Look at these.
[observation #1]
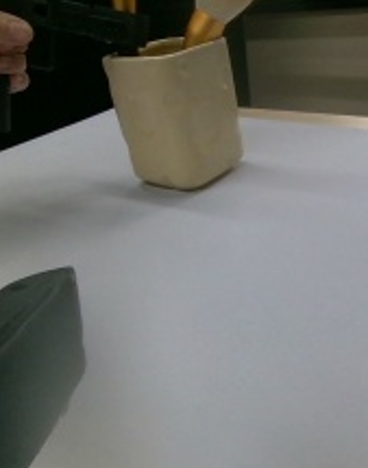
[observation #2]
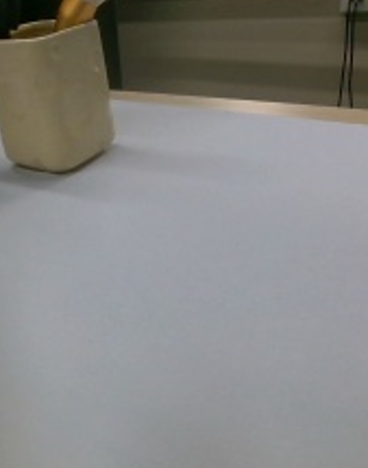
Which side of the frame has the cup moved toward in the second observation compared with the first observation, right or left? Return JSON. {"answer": "left"}
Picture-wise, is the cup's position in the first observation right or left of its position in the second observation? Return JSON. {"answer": "right"}
